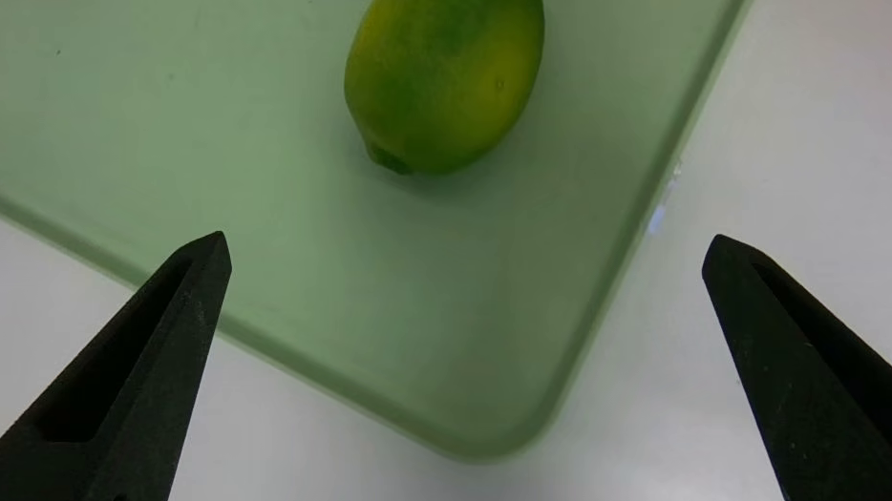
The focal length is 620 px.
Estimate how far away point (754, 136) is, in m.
0.229
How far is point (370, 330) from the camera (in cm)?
26.4
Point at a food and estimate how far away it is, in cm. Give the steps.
Location: (446, 51)
Opposite edges: (359, 27), (532, 85)
Span in the image = √((532 − 359)² + (85 − 27)²) = 182 px
Physical span ≈ 6.1 cm
Distance from the camera = focal length × physical span ÷ span in the image = 620 × 6.1 ÷ 182 = 20.8 cm
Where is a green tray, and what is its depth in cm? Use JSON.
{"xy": [111, 93], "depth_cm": 29.7}
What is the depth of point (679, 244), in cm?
23.5
